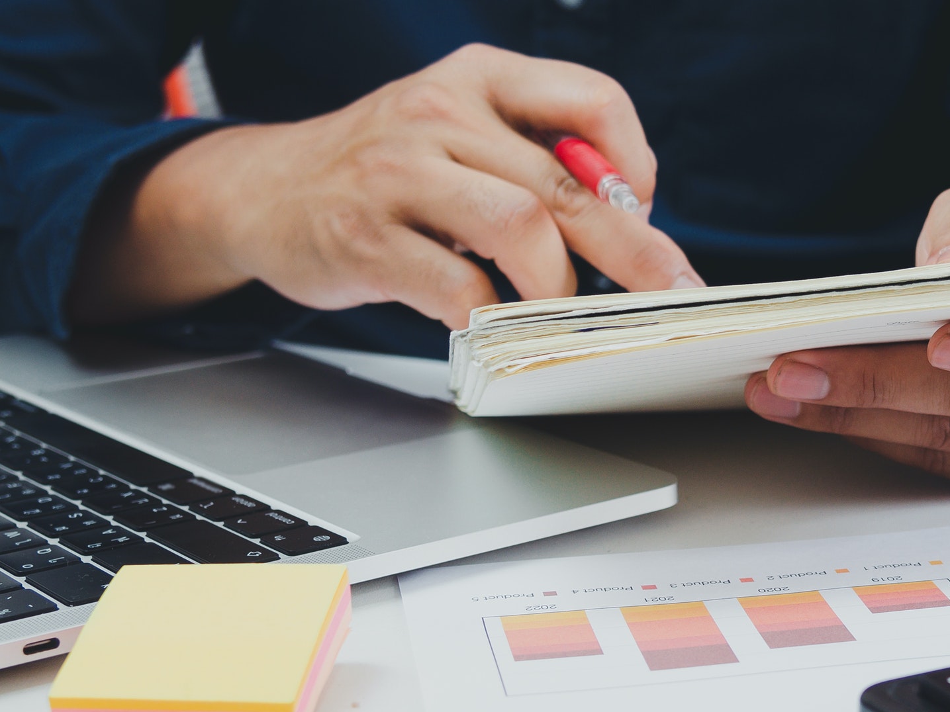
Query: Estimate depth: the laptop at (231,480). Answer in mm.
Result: Roughly 514 mm.
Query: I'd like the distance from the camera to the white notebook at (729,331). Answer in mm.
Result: I'd say 445 mm.
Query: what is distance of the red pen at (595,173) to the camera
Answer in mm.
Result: Its depth is about 542 mm.
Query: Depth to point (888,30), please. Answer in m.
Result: Roughly 0.777 m from the viewpoint.
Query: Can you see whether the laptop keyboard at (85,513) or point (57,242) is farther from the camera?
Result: Point (57,242) is further.
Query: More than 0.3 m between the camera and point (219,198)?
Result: Yep
